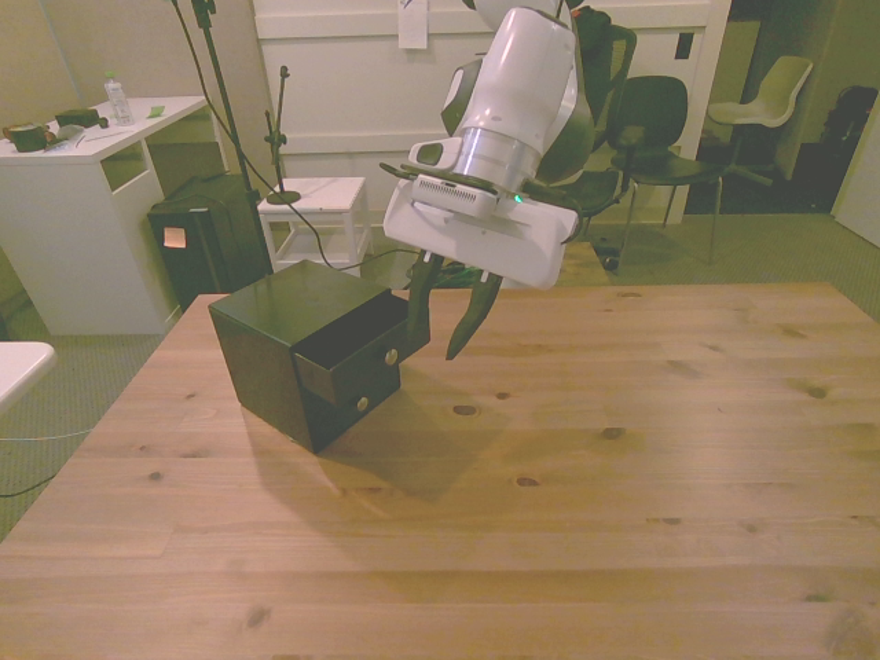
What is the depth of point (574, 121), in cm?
60.5
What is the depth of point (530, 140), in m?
0.513
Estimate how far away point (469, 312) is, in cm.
54.3
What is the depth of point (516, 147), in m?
0.509
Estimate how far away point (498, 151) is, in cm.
50.8
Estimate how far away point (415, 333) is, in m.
0.589
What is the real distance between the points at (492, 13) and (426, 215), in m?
0.333
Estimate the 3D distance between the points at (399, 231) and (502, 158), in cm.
13.8
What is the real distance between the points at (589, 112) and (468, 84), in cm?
15.6
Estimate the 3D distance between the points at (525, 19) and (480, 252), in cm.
21.9
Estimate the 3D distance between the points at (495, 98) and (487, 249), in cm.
14.2
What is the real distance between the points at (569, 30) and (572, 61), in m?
0.026
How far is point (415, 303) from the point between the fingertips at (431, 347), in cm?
5.0
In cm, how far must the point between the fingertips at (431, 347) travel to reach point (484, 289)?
8.9
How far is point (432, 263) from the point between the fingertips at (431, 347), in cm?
8.9
